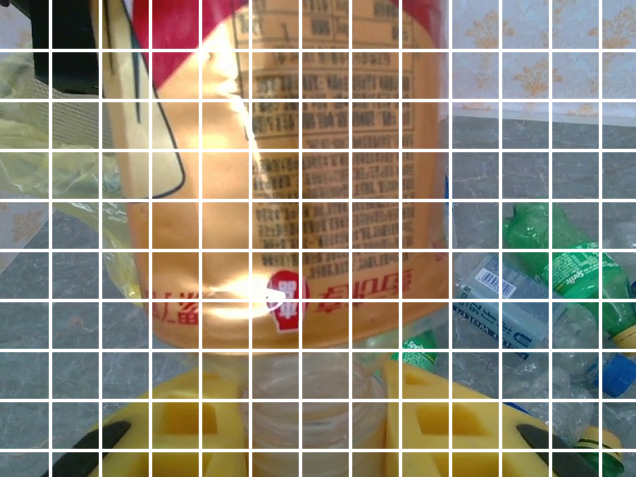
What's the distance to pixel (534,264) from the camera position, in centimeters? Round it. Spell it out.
Thirty-seven centimetres.
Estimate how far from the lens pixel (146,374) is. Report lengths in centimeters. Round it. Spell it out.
Forty-one centimetres.
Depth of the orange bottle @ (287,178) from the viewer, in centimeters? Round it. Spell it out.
Five centimetres.
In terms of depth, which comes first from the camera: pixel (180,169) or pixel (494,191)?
Pixel (180,169).
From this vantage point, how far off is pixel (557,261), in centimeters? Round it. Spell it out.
Thirty-five centimetres.
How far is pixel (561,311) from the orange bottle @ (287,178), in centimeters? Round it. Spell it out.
Thirty-four centimetres.
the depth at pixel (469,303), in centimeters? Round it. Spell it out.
Thirty-five centimetres.
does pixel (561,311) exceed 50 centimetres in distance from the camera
No.
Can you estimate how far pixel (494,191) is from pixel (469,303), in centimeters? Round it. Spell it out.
Nineteen centimetres.
